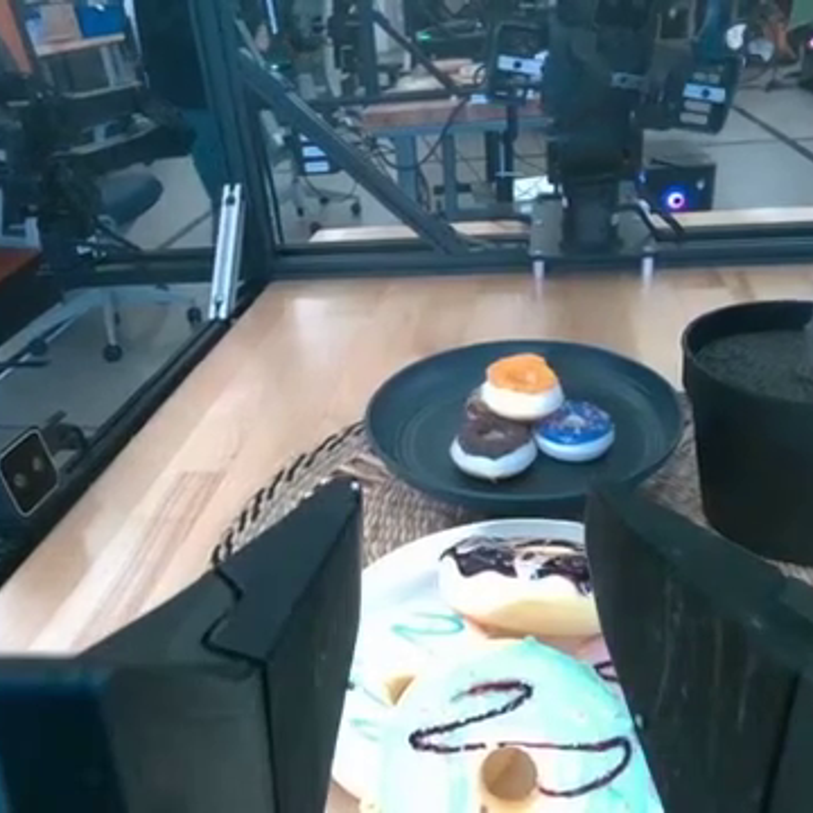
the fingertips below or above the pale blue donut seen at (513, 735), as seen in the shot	Above.
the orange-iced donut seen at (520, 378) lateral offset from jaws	Right: 6.3 centimetres.
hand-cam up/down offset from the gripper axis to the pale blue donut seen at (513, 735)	Down: 11.4 centimetres.
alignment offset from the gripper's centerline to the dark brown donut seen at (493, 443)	Right: 4.4 centimetres, down: 11.8 centimetres.
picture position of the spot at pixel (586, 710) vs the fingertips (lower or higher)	Lower.
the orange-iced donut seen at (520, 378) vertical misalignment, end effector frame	Down: 8.8 centimetres.
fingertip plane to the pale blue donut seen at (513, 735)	7.5 centimetres.
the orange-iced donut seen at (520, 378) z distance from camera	45.0 centimetres.
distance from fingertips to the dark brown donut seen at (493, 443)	32.5 centimetres.
